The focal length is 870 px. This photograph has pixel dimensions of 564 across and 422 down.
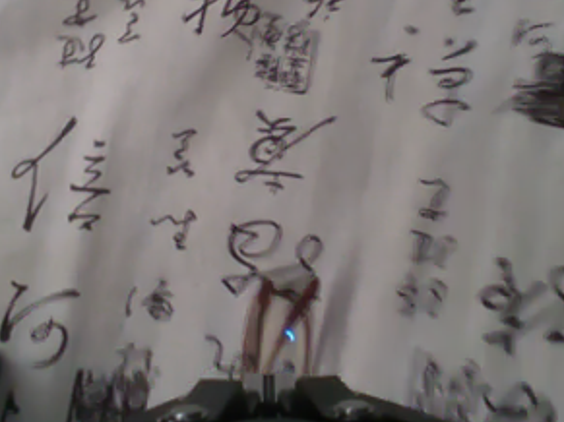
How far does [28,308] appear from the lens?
1.212 feet

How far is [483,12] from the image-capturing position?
368 mm

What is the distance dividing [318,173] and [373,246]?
0.126 ft

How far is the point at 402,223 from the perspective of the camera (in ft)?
1.207

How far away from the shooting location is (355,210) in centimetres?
36.8

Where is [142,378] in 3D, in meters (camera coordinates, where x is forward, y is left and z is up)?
(0.370, 0.058, -0.069)

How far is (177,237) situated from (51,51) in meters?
0.096

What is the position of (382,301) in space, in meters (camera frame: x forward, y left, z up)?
(0.368, -0.042, -0.037)

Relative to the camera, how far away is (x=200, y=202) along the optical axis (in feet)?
1.212

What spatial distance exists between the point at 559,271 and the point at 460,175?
57 mm

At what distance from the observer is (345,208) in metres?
0.368

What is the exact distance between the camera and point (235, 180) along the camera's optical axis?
14.54 inches

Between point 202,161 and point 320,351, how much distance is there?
9.3 centimetres

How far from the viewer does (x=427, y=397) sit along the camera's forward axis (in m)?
0.367

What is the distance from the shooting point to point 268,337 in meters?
0.369

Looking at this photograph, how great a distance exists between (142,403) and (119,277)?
0.173 feet

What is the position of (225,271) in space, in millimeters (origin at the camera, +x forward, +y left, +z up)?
(369, 24, -25)

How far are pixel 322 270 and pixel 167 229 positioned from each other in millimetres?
67
